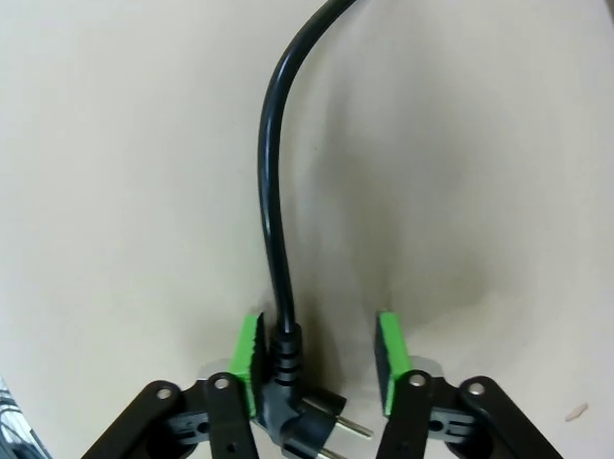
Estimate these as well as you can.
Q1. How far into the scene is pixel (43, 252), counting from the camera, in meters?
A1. Its depth is about 0.165 meters.

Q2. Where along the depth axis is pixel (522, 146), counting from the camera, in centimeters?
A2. Somewhere near 13.4 centimeters.

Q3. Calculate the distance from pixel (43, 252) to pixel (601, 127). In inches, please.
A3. approx 10.8 inches

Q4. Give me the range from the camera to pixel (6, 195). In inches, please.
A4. About 6.3 inches from the camera.

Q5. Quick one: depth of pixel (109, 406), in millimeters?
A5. Maybe 183 millimeters.

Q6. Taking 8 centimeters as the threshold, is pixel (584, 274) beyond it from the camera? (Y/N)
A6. Y

